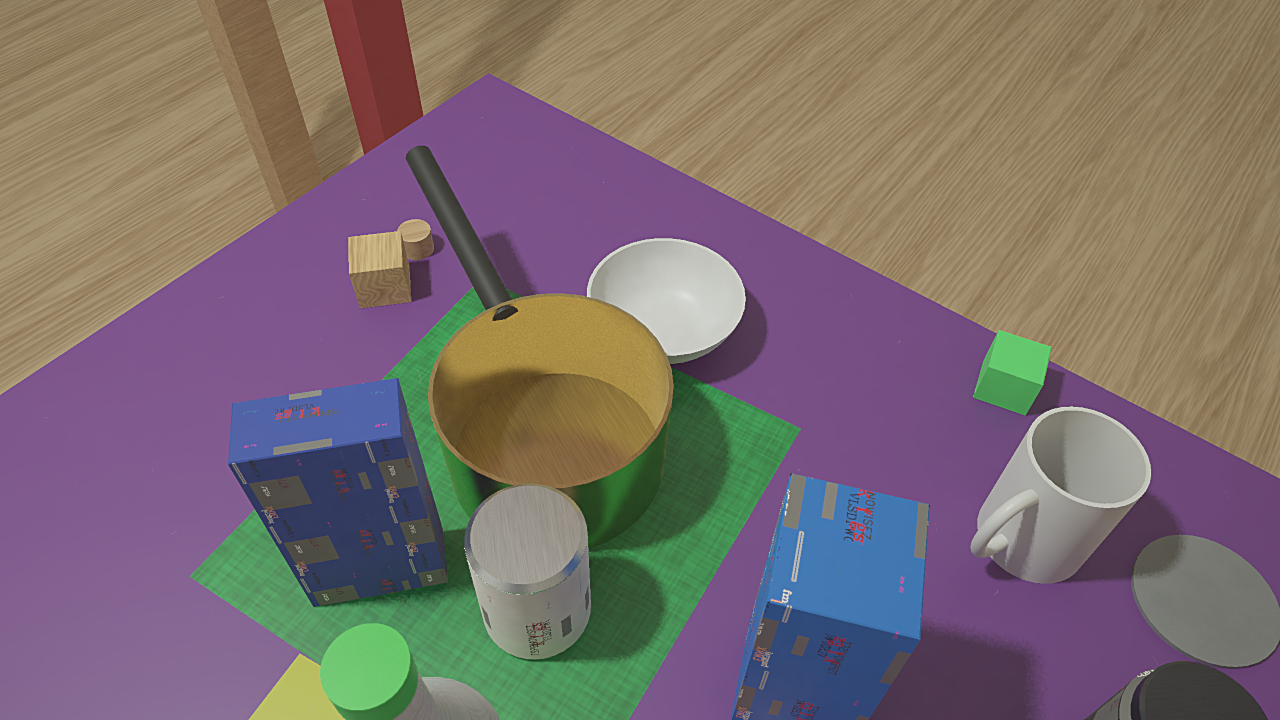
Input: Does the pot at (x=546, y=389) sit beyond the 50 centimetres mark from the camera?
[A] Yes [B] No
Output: A
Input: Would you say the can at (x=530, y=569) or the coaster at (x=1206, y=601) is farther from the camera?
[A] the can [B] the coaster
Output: B
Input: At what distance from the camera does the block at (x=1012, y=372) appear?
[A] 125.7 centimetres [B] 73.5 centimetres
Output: B
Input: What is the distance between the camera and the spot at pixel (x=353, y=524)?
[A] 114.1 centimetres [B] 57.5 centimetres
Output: B
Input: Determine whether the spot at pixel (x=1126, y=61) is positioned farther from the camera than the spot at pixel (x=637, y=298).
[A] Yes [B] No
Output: A
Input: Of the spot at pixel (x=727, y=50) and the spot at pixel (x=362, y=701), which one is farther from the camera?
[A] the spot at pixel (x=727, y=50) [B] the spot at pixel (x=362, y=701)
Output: A
